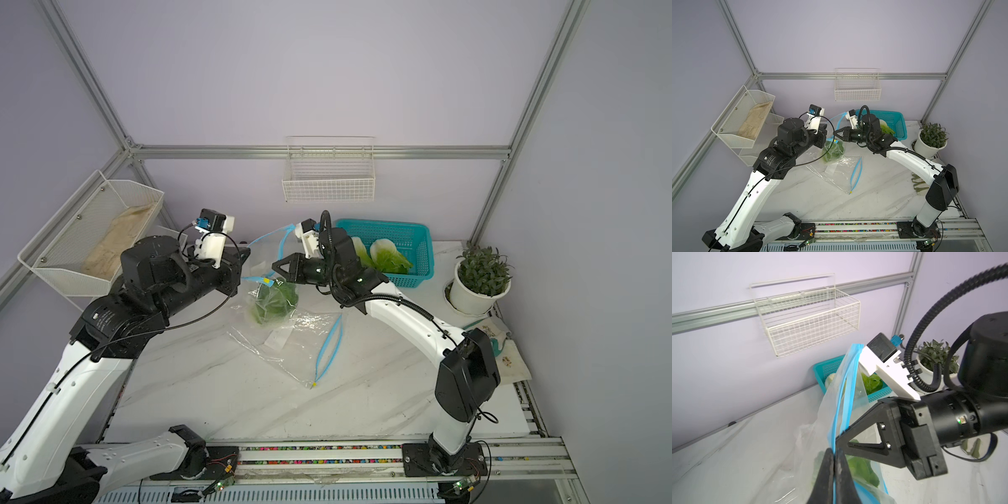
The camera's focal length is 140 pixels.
Which is at a greater distance from the camera, pixel (757, 288) or pixel (815, 294)? Tell me briefly.
Pixel (815, 294), I'd say.
Let me know the depth of pixel (738, 482). Report lengths in centimetres. Tell me briefly.
Around 43 centimetres.
Figure out whether pixel (692, 280) or pixel (941, 272) is nearer the camera. Tell me briefly.
That would be pixel (692, 280).
So how far away from us is pixel (935, 443) in this picture, in centimetres? Tell me briefly.
Close to 14 centimetres.
From where this photo was taken, how far away is pixel (750, 475), in centimetres? Tell me briefly.
Roughly 45 centimetres from the viewpoint.
Estimate the true distance between pixel (750, 475) and pixel (815, 294). Report lengths in centimetres. Tell me briefly.
Looks like 59 centimetres.
How far apart are pixel (935, 443) and pixel (757, 288) in real space, point to point, in centimetres? Tell me briefly.
Approximately 49 centimetres.
